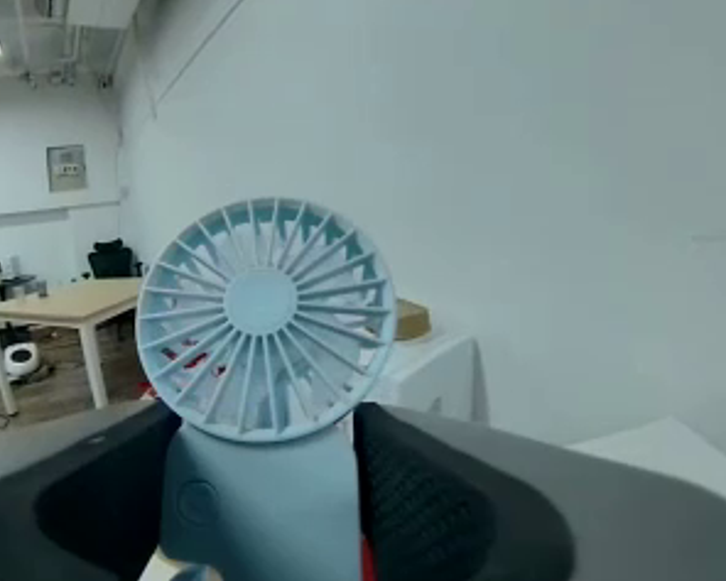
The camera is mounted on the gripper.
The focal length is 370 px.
Input: Taking pixel (575, 177) as the reference, how far behind it is pixel (381, 89) in depth (inches)? Roughly is fine. Digits only.
Output: 10
Input: What's nearer the camera in this picture, pixel (312, 67) or pixel (11, 253)?
Output: pixel (312, 67)
Input: Straight-line distance, pixel (290, 160) to pixel (312, 67) (inches)? Roughly is fine. Digits only.
Output: 14
Input: Okay, how far behind pixel (521, 207) does pixel (290, 160) sit (inches)? Roughly is fine. Digits only.
Output: 21
Input: how far pixel (11, 253) from pixel (381, 89)
Measure in inches. Roughly is fine. Digits only.
Output: 185
Input: Has pixel (543, 89) got more than 60 inches of space between it and the camera? (yes/no)
Output: no
